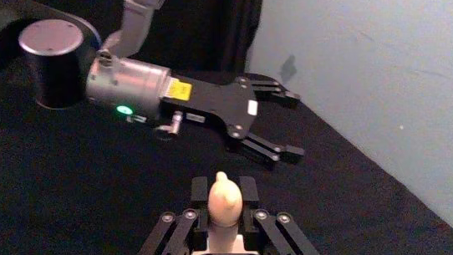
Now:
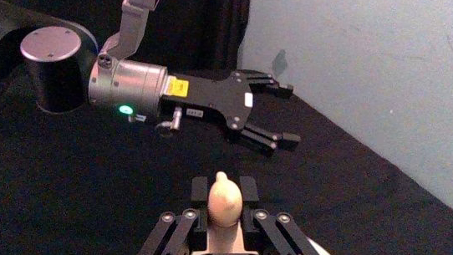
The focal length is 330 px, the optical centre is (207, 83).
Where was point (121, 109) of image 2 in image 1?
[120, 109]
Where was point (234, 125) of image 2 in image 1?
[235, 134]
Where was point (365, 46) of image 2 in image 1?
[378, 57]
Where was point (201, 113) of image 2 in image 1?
[202, 118]
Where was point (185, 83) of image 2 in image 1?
[188, 86]
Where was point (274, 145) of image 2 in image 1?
[276, 158]
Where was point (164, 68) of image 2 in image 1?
[166, 70]
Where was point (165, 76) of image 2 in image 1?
[167, 78]
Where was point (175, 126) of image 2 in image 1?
[174, 131]
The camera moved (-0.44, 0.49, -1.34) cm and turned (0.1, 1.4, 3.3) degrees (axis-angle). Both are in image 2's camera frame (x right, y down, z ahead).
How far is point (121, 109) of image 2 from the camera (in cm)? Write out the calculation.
Same point in image 1: (120, 109)
Lens distortion: small
With the camera's turn undone = (120, 109) rotated by (-0.1, -1.4, -3.3) degrees = (113, 115)
Parallax in x = 113 - 121 = -8 px, too small to triangulate
Depth by eye ~ 35.4 cm
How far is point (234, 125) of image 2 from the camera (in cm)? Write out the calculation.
Same point in image 1: (235, 134)
Lens distortion: small
With the camera's turn undone = (235, 134) rotated by (-0.1, -1.4, -3.3) degrees = (230, 133)
Parallax in y = 133 - 125 = 8 px, too small to triangulate
Depth by eye ~ 33.0 cm
